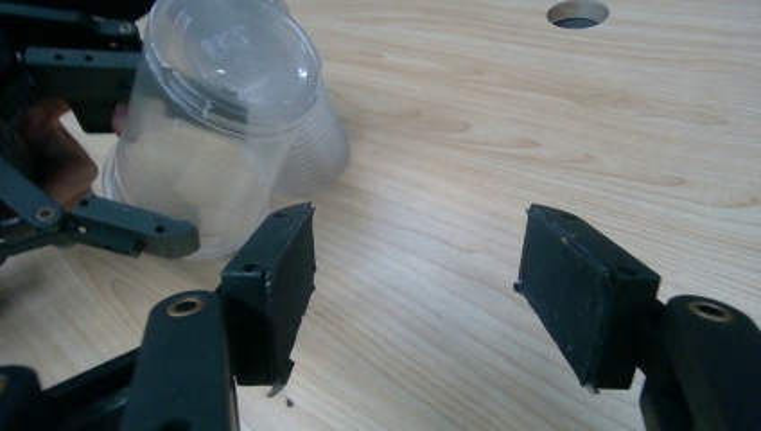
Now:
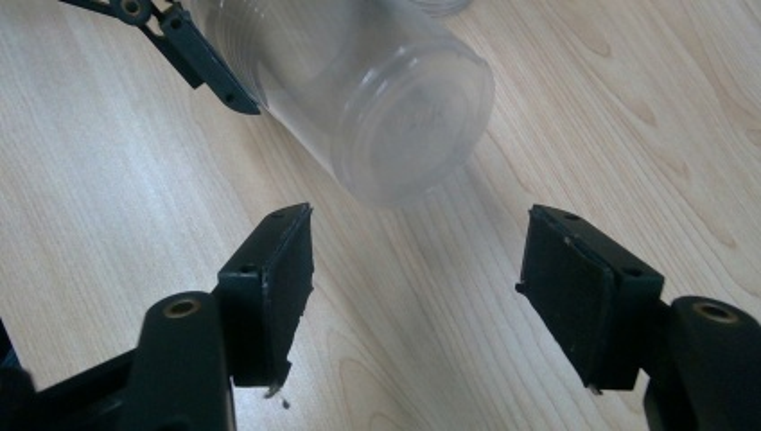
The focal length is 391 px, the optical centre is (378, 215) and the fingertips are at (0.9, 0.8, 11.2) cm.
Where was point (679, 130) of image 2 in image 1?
[560, 136]
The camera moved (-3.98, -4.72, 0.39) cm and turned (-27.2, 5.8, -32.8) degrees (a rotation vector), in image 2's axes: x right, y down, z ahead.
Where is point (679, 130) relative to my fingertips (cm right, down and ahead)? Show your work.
Same point in image 1: (560, 136)
Lens distortion: small
Corrected for the turn = (560, 136) rotated by (27.2, -5.8, 32.8) degrees = (609, 53)
Parallax in y = 53 − 130 = -77 px
Pixels from centre = 53 − 215 = -162 px
Depth = (focal length × move down − pixels from centre × move ahead) / parallax = (391 × (-4.72) − (-162) × 0.39) / (-77) = (-1845.52 − (-63.18)) / (-77) = -1782.34 / (-77) = 23.1 cm
Right of the camera ≈ 18.0 cm
Down from the camera ≈ -5.1 cm
Offset = (right, down, depth) − fingertips = (18.0, -5.1, 23.1) − (0.9, 0.8, 11.2) = (17.1, -5.9, 11.9) cm
If I closed now, would that point be between the fingertips? no
